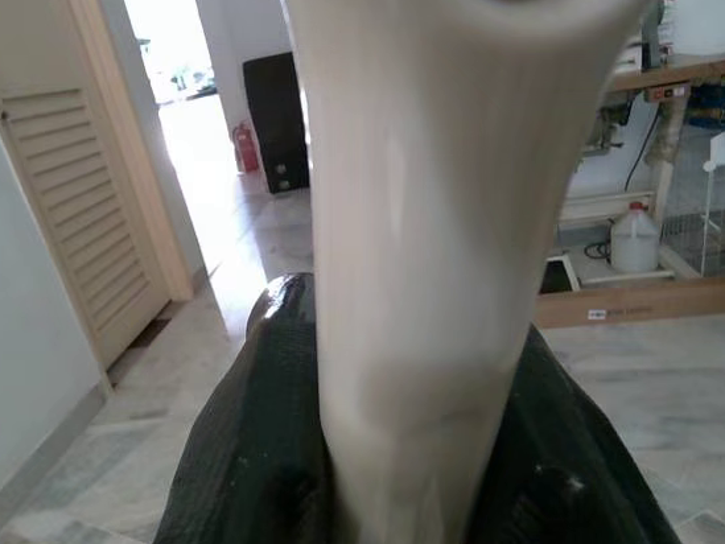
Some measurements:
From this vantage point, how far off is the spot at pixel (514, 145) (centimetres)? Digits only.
5.6

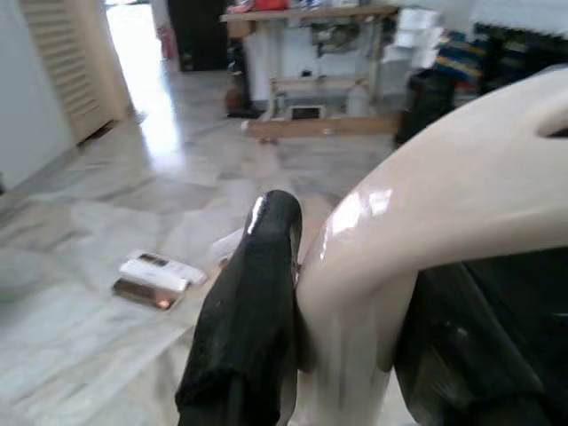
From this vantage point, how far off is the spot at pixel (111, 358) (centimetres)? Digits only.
97.5

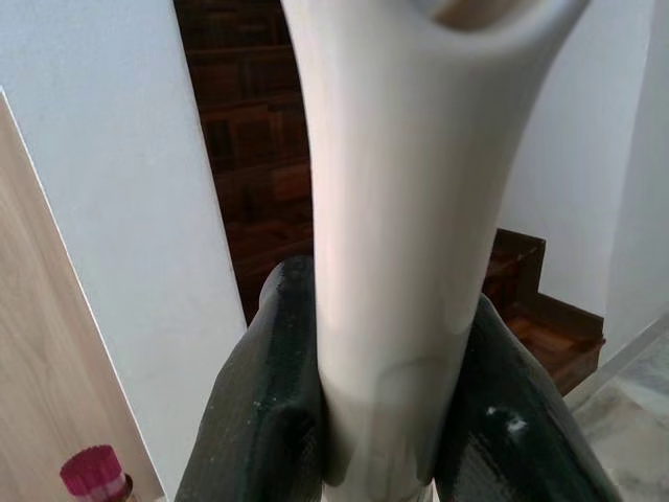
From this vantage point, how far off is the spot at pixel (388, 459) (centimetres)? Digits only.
6.4

